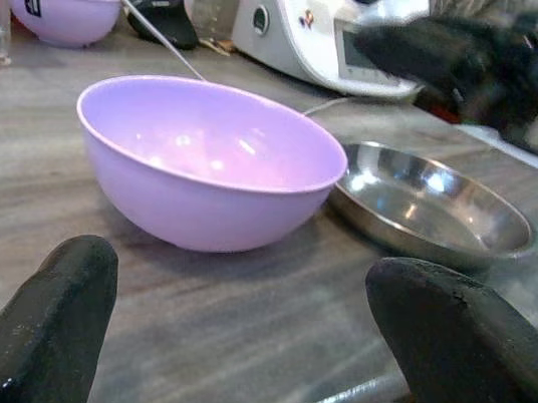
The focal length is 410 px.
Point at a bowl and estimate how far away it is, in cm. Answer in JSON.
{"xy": [218, 169], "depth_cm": 27.7}
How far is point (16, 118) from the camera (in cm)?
30.7
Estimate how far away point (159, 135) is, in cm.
26.6
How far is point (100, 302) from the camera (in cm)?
9.0
